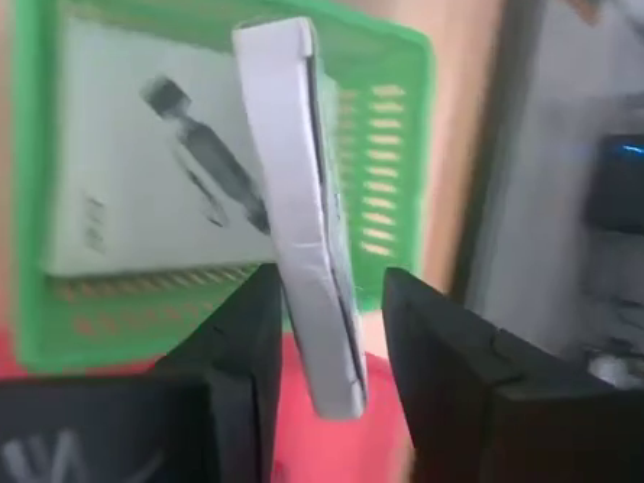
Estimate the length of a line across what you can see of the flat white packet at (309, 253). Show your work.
Real size ≈ 7.9 cm
Edge pixels: (271, 22), (337, 418)
Size in the image = √((337 − 271)² + (418 − 22)²) = 401 px
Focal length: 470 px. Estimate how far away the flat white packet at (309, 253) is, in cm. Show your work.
Depth = focal length × real size ÷ size in the image = 470 × 7.9 ÷ 401 = 9.3 cm
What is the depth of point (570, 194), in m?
2.212
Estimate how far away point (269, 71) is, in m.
0.077
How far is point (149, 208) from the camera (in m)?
0.171
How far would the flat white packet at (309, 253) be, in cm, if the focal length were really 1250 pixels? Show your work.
Depth = focal length × real size ÷ size in the image = 1250 × 7.9 ÷ 401 = 24.6 cm
